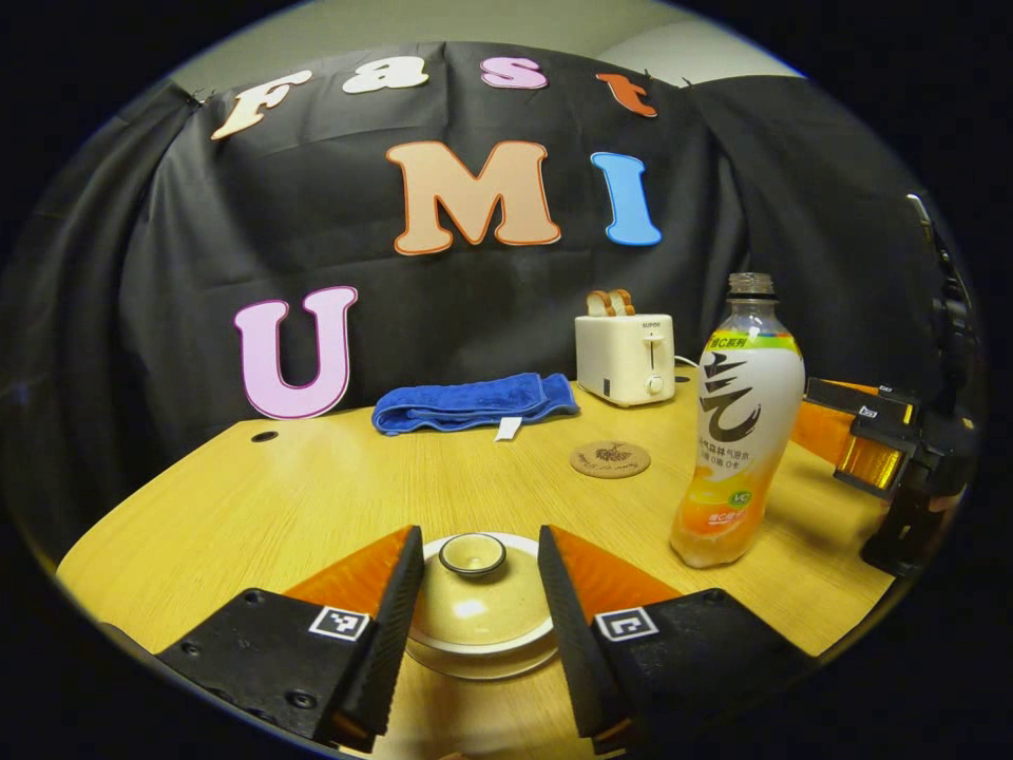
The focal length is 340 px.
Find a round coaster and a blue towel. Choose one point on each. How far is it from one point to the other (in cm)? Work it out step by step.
Round coaster: pixel (607, 457), depth ~ 38.0 cm
Blue towel: pixel (447, 407), depth ~ 58.9 cm
Offset across the image ~ 21.8 cm
Depth offset = 58.9 - 38.0 = 20.9 cm
Straight-line distance = sqrt(offset across the image**2 + depth offset**2) = sqrt(21.8**2 + 20.9**2) = 30.2 cm
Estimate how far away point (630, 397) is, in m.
0.565
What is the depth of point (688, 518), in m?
0.162
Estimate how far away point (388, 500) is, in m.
0.331
